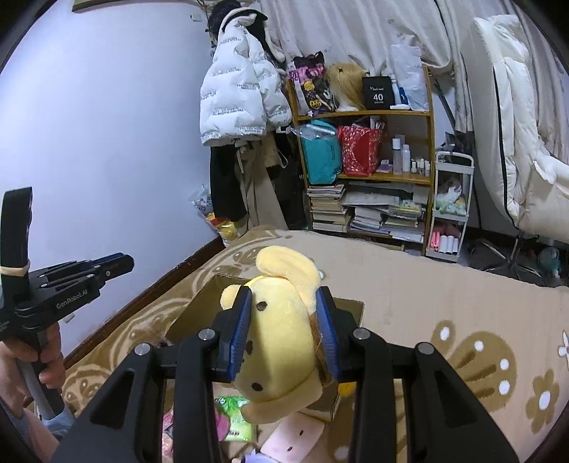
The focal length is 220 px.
### Depth comparison between the surface at (241, 320) and the surface at (205, 152): which is farther?
(1) the surface at (205, 152)
(2) the surface at (241, 320)
1

### How much more distant than the surface at (248, 368) is the surface at (163, 176)?
(1) 15.7 inches
(2) 39.5 inches
(3) 24.9 inches
2

### How far do you reckon the surface at (244, 321) is from the surface at (163, 176)?
(1) 50.1 inches
(2) 24.4 inches
1

### Am I right that the surface at (231, 66) is closer to the camera than the surface at (403, 222), or not?
(1) Yes
(2) No
1

### Report the depth value at the surface at (244, 321).
(1) 2.0 inches
(2) 3.6 inches
(3) 6.5 inches
2

### How far is the surface at (241, 320) from the surface at (403, 222)?
(1) 45.7 inches
(2) 80.3 inches
(3) 140.8 inches
(4) 26.1 inches
1

